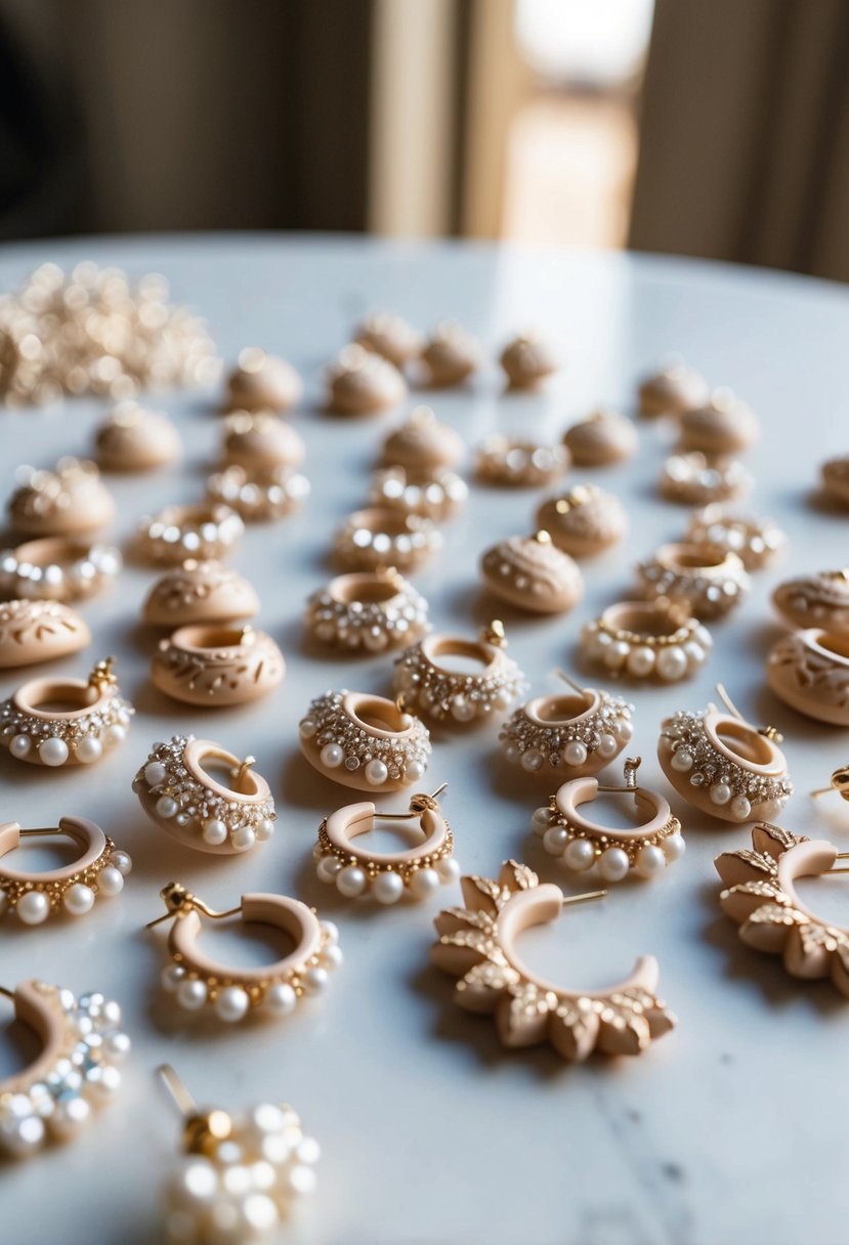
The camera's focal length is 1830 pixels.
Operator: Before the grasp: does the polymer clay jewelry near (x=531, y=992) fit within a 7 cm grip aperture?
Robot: yes
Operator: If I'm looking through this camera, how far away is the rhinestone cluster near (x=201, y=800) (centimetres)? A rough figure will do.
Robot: 29 cm
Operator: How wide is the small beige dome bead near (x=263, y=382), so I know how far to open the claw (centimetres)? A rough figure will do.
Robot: 2 cm
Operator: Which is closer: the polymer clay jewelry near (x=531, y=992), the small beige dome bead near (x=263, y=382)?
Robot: the polymer clay jewelry
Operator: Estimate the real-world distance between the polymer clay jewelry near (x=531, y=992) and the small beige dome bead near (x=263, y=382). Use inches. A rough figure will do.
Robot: 10 in
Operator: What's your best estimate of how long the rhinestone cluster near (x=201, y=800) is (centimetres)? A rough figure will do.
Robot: 2 cm
